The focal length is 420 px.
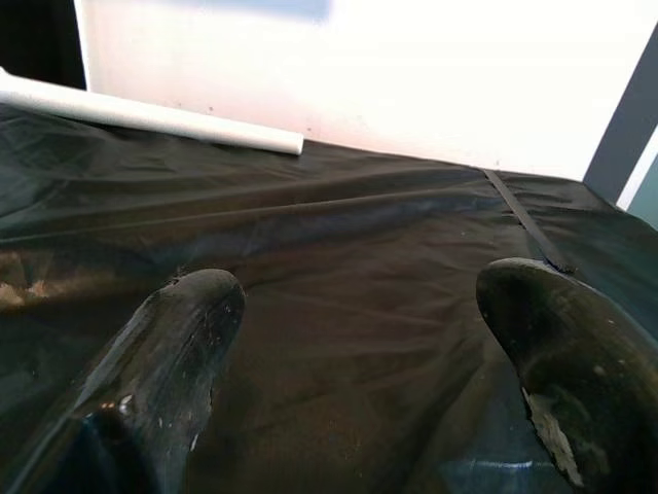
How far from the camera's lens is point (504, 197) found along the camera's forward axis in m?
0.496

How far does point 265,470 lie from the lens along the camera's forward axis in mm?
139

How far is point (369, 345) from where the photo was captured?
0.207m

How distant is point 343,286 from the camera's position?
0.258 meters

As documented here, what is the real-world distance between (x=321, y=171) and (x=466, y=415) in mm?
365

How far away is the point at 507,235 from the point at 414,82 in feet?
1.128

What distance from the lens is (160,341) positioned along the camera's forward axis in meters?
0.065

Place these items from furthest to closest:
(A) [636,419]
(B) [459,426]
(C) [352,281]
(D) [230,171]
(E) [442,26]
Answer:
(E) [442,26], (D) [230,171], (C) [352,281], (B) [459,426], (A) [636,419]

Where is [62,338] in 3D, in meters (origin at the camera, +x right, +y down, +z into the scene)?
(-0.119, 0.043, 0.182)

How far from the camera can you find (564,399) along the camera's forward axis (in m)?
0.070

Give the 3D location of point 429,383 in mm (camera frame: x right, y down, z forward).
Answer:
(45, 65, 187)

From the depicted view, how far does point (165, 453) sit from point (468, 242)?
0.326m

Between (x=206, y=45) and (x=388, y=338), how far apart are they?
58.0 centimetres

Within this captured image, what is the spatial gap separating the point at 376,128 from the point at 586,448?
0.629 m

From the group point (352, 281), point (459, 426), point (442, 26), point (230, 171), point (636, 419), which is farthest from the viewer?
point (442, 26)

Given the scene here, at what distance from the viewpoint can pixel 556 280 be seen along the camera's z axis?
0.252 feet

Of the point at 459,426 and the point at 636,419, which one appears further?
the point at 459,426

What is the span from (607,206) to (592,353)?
0.547 m

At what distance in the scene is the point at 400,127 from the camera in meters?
0.655

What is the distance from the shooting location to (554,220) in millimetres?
446

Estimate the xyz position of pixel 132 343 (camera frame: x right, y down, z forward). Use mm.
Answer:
(-31, 16, 64)

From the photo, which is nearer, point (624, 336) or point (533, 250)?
point (624, 336)

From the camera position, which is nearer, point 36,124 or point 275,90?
point 36,124
